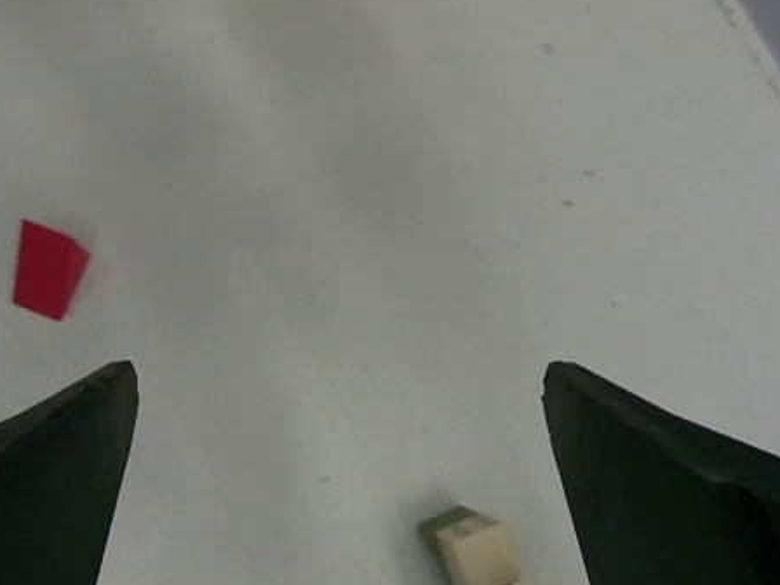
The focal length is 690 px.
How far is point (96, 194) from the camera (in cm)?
39.2
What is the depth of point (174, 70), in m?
0.414
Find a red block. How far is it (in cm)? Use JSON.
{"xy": [51, 258], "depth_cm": 37.0}
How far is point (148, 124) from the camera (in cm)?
40.5
